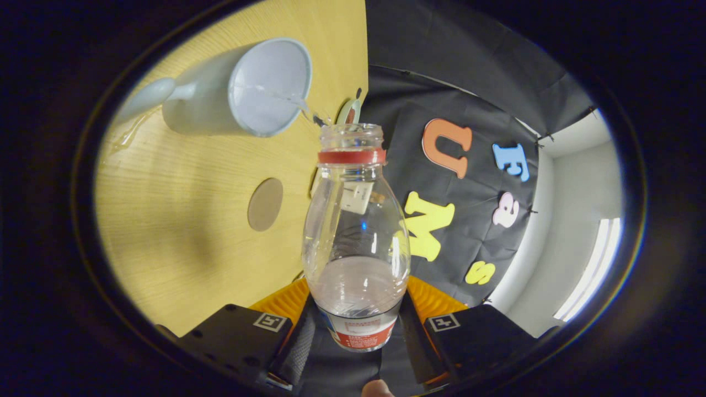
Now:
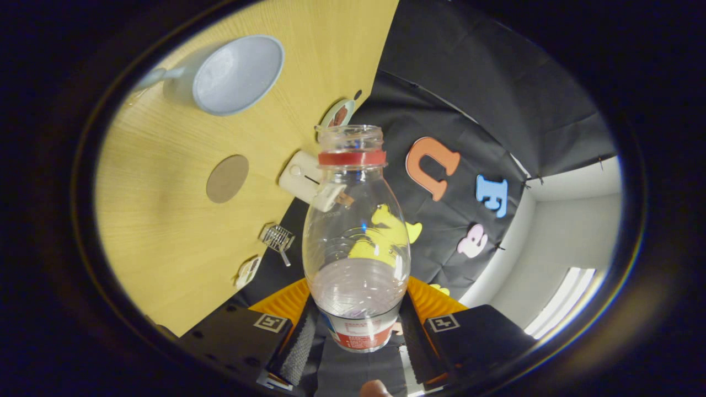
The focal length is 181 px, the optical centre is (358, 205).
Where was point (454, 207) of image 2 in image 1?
[479, 181]
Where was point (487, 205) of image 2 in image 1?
[510, 171]
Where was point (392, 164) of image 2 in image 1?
[409, 152]
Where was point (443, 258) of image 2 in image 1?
[482, 233]
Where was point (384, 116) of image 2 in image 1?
[388, 108]
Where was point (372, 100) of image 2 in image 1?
[372, 95]
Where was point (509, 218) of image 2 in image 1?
[534, 179]
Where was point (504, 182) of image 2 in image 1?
[519, 146]
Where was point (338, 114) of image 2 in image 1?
[348, 116]
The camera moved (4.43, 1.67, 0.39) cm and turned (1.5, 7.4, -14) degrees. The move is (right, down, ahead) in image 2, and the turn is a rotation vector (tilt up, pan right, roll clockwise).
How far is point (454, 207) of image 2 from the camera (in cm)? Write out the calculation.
Match in image 1: (479, 181)
Lens distortion: too large to triangulate
Depth by eye ≈ 97.8 cm
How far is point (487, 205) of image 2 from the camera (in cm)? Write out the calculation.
Match in image 1: (510, 171)
Lens distortion: too large to triangulate
Depth by eye ≈ 103.8 cm
